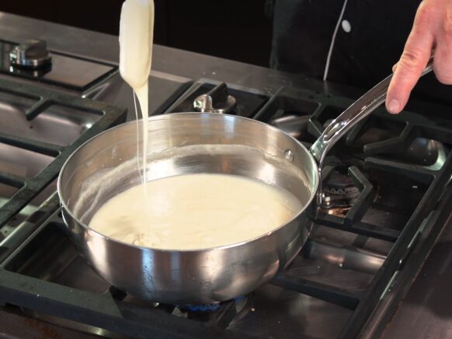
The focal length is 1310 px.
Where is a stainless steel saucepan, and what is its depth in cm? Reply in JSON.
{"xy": [198, 157], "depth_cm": 130.0}
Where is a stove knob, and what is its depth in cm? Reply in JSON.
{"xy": [30, 54], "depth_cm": 145.6}
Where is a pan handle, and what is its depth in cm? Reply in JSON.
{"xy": [352, 120], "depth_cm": 120.4}
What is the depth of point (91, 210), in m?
1.243
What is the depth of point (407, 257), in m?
1.176
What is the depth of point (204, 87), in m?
1.429
